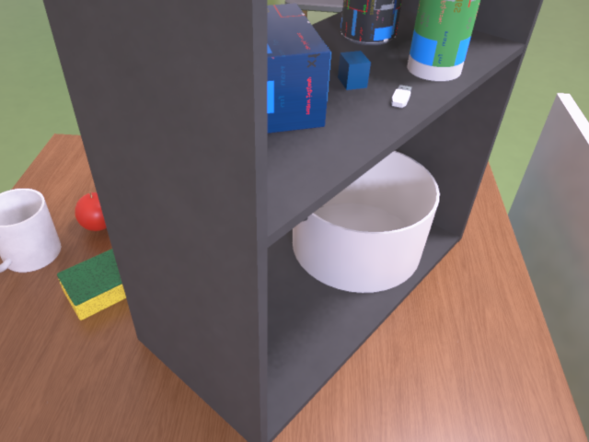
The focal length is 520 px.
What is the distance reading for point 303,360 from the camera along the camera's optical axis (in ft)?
2.115

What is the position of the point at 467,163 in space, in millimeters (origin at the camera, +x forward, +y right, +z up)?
(748, 244, 81)

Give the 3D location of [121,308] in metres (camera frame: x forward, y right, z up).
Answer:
(0.705, -0.240, -0.122)

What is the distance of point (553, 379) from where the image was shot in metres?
0.652

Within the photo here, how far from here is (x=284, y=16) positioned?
0.480 meters

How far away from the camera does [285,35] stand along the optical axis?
0.446 meters

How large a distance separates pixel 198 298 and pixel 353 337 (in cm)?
27.4

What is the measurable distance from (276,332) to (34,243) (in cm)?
37.1

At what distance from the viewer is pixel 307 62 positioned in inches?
16.73

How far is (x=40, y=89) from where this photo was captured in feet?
7.867

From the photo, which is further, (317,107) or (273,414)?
(273,414)

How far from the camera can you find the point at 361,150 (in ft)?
1.460

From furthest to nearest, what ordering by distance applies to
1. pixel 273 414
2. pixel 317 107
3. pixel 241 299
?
pixel 273 414
pixel 317 107
pixel 241 299

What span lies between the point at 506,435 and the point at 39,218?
657 mm

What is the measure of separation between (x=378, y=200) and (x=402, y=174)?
7.1 centimetres

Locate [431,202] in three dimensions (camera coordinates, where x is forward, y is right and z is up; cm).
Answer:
(74.6, 19.3, 2.7)

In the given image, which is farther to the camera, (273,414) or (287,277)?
(287,277)

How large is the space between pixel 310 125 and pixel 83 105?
7.72 inches

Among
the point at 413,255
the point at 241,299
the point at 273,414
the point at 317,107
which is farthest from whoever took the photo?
the point at 413,255

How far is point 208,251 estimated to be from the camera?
40.8 cm

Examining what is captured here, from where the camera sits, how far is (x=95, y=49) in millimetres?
367

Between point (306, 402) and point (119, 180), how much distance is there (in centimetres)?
33.9
